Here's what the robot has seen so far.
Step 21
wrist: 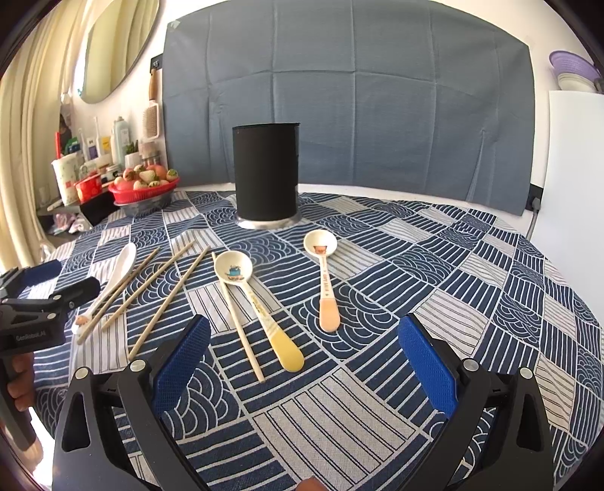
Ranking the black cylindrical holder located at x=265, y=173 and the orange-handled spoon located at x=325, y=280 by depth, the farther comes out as the black cylindrical holder.
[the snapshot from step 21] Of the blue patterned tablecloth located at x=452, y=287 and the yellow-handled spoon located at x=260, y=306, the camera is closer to the yellow-handled spoon.
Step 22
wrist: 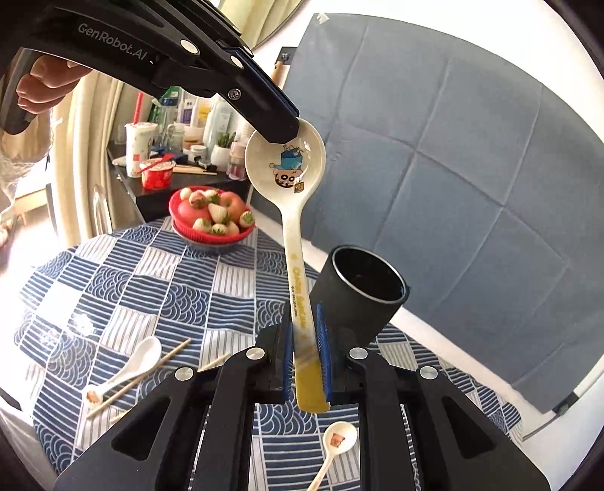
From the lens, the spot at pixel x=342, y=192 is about 50 centimetres away.
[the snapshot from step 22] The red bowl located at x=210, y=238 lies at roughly 38 centimetres from the camera.
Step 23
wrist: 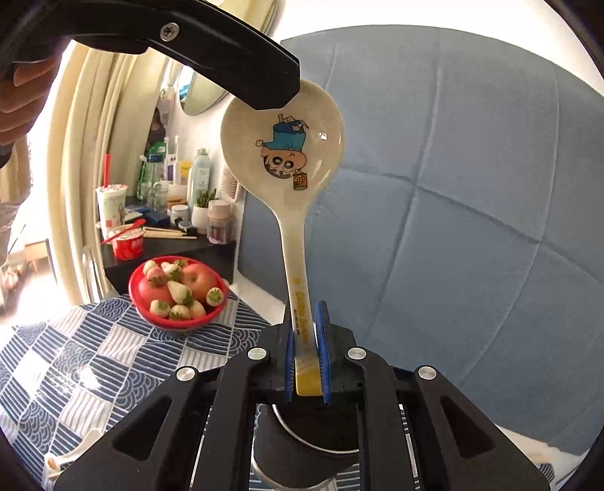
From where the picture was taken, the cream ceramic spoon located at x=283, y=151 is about 8 centimetres away.
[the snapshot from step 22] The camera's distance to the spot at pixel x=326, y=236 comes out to 56 centimetres.
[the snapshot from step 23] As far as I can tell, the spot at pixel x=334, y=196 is 39 centimetres from the camera.
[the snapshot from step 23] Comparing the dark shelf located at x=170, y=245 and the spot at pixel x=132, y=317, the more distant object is the dark shelf located at x=170, y=245.
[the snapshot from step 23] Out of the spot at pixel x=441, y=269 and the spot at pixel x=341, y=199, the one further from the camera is the spot at pixel x=341, y=199.
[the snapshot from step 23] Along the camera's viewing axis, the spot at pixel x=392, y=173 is 32 centimetres out.
